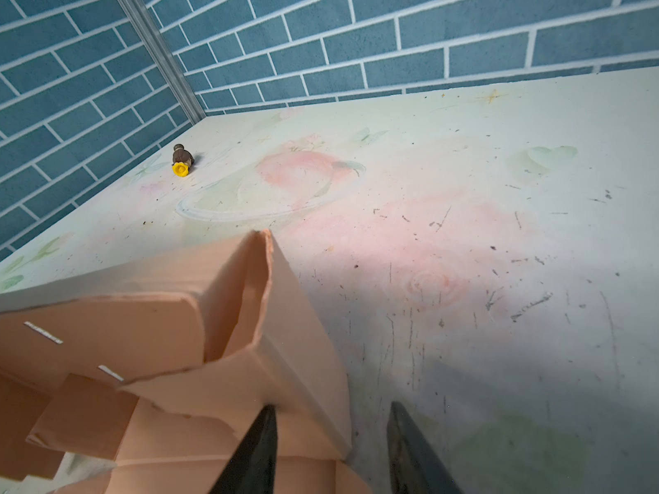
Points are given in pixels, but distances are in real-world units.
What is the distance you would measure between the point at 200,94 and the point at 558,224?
77.9cm

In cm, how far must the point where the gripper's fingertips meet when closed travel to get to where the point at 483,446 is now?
8.1

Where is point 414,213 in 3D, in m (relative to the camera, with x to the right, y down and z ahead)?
(0.073, -0.026, 0.239)

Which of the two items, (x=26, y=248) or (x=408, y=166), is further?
(x=26, y=248)

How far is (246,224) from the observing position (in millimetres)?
310

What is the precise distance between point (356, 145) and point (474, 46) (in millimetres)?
180

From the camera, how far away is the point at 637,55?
0.29 m

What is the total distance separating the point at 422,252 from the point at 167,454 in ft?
0.67

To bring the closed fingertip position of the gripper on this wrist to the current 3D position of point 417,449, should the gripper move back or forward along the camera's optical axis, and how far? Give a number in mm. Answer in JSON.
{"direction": "back", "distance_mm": 22}

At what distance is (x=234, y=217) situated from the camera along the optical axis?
1.080 ft

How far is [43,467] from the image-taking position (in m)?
0.16

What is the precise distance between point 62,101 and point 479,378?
2.603ft

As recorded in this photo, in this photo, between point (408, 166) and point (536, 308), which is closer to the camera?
point (536, 308)

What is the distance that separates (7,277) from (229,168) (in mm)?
372

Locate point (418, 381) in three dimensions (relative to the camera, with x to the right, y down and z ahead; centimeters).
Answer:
(4.8, 6.8, 14.7)

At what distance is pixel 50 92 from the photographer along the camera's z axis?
0.53 meters

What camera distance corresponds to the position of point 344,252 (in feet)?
0.76

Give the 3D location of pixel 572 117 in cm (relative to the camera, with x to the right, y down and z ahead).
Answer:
(22.4, -11.2, 26.3)

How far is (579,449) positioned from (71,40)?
2.845 ft

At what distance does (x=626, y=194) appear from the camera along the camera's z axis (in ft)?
0.62

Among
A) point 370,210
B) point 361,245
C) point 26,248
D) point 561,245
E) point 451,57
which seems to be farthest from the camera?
point 26,248

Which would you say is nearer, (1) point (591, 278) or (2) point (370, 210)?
(1) point (591, 278)

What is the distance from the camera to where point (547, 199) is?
207 mm

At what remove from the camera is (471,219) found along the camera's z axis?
0.706 feet

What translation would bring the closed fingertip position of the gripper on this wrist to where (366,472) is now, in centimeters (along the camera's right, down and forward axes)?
(1.9, 4.5, 3.5)

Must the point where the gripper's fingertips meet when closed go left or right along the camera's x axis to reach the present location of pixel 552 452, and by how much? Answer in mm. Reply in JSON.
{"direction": "right", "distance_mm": 95}

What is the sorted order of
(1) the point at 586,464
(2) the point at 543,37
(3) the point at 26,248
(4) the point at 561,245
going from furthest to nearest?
1. (3) the point at 26,248
2. (2) the point at 543,37
3. (4) the point at 561,245
4. (1) the point at 586,464
